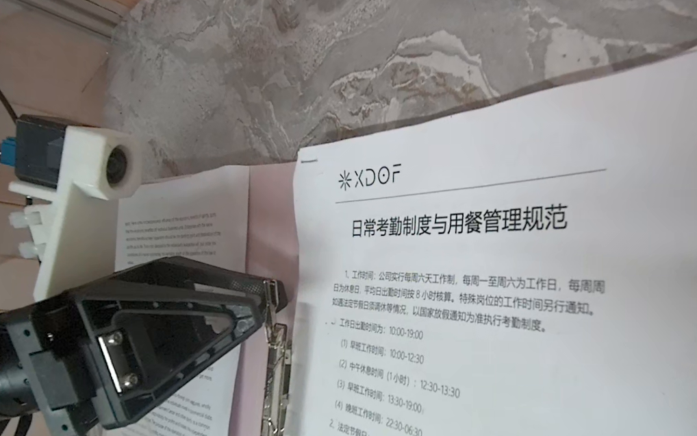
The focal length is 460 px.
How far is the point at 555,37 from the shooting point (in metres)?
0.177

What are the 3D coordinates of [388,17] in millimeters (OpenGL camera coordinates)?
(24, 101, -259)

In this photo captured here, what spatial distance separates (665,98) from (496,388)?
11.1 centimetres

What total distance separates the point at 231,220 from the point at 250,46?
13.4 centimetres

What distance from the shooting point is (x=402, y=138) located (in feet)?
0.752

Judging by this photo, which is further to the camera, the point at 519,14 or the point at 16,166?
the point at 16,166

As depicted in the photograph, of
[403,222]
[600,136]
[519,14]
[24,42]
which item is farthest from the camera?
[24,42]

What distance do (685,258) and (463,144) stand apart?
0.325 ft

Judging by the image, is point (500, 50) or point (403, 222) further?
point (403, 222)

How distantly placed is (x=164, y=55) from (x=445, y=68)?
40.6 centimetres

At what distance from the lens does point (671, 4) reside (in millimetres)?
145

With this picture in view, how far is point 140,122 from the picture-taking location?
0.572 meters

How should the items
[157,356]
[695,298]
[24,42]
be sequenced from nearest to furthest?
[695,298]
[157,356]
[24,42]

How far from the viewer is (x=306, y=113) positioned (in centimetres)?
30.9

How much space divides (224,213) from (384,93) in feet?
0.489

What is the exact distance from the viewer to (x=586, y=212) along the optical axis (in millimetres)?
150

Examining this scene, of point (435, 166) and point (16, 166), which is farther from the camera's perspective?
point (16, 166)

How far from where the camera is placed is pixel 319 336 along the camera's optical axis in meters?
0.256

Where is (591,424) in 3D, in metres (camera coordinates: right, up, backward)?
(0.080, -0.064, -0.136)

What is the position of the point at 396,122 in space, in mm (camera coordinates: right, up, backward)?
(26, 45, -241)

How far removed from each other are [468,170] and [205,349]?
156mm

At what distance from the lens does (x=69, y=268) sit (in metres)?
0.258

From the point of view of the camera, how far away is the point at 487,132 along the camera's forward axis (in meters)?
0.189
